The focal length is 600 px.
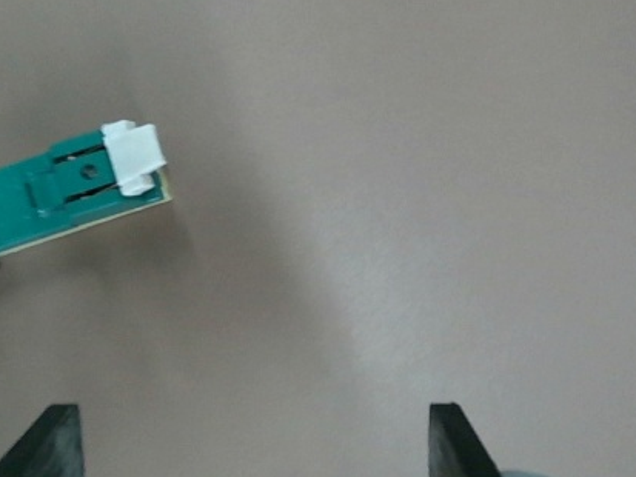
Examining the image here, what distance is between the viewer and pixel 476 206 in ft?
1.20

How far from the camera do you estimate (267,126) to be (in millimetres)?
358

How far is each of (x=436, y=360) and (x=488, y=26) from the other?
20.7 centimetres

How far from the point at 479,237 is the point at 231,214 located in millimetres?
150

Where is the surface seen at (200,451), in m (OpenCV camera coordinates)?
(-0.069, 0.126, 0.355)

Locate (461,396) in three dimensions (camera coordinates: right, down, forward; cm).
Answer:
(8.5, 9.4, 36.3)

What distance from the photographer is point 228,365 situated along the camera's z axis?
35.6 cm

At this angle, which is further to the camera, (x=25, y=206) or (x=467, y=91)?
(x=467, y=91)

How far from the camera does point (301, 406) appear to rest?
358 millimetres

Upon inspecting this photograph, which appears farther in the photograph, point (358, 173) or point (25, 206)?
point (358, 173)

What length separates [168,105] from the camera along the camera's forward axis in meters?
0.35

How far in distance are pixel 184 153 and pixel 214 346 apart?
11.8cm

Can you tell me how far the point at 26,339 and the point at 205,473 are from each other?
0.13 m

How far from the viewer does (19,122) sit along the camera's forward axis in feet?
1.15

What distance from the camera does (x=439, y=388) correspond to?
1.189 ft

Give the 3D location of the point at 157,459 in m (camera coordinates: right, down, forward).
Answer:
(-0.095, 0.130, 0.354)

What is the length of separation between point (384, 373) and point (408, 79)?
17.8 cm

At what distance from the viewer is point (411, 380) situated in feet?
1.19

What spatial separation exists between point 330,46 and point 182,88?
0.09 meters

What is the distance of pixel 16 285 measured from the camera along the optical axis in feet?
1.15
